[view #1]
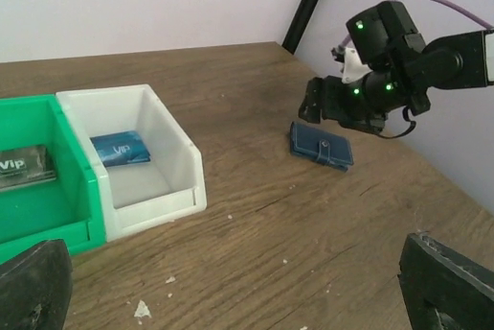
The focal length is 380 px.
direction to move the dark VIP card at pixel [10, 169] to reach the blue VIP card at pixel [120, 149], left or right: right
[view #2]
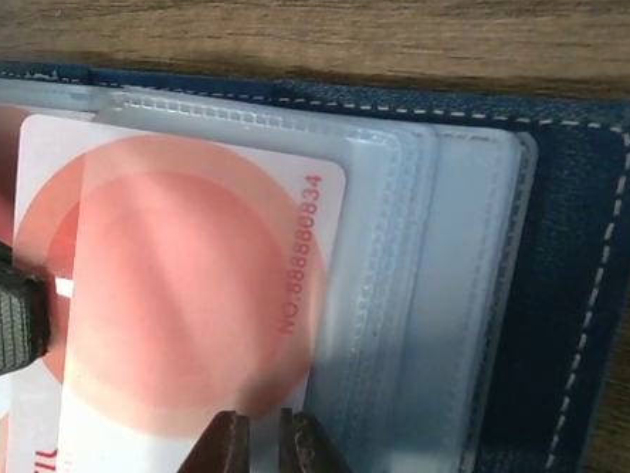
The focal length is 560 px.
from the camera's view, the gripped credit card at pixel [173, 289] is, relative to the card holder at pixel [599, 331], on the left.
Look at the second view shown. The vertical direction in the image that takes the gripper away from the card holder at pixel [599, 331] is down.
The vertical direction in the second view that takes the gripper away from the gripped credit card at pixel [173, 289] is down.
